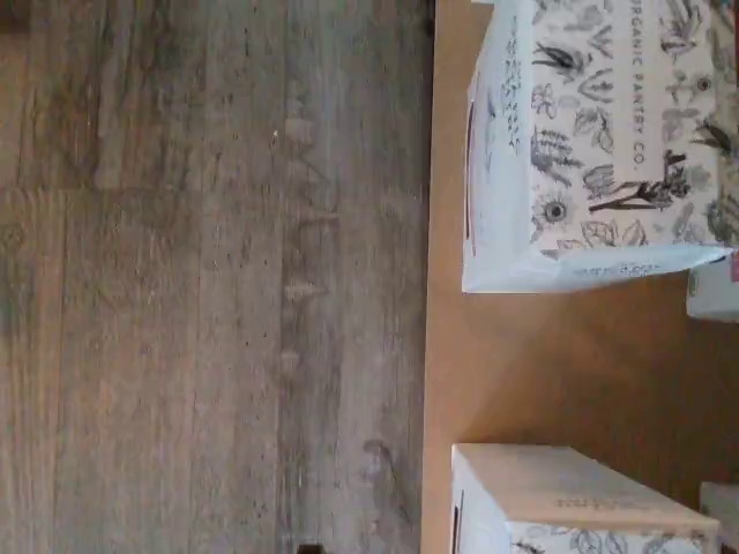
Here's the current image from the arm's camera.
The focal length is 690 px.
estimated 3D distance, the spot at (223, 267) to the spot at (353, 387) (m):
0.118
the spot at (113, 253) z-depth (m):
0.464
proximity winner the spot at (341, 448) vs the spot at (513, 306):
spot at (513, 306)
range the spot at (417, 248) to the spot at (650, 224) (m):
0.267
